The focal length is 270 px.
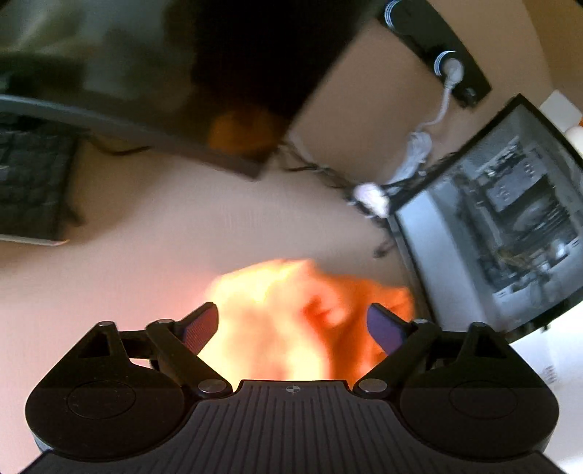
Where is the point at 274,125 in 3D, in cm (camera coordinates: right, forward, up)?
(-1.4, 20.9, 9.0)

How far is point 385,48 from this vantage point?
32.4 centimetres

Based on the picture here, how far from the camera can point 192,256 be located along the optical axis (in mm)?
253

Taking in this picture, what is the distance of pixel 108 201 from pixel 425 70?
49.8cm

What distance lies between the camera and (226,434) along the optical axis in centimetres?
4.3

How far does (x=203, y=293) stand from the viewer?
0.24 m

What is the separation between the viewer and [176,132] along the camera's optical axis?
19.0cm

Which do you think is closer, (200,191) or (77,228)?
(77,228)

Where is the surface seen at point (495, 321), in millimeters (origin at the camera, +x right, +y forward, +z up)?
(343, 342, -144)

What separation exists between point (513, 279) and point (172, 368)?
1.701ft

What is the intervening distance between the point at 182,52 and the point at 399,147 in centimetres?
46.7

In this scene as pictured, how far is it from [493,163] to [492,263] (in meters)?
0.18

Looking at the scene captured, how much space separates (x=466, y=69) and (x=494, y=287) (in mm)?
396

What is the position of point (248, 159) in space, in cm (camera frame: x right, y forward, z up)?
(-3.7, 22.8, 6.7)

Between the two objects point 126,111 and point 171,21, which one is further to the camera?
point 126,111

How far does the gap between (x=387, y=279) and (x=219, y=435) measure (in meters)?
0.44

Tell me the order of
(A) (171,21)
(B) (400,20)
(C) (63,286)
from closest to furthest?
1. (A) (171,21)
2. (C) (63,286)
3. (B) (400,20)

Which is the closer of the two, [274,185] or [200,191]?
[200,191]

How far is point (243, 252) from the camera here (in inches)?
11.53

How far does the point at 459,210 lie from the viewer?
1.470 ft

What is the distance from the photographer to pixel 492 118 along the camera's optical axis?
0.37 metres

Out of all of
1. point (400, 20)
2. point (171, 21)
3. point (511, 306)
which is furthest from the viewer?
point (511, 306)

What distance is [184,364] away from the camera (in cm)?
6.8
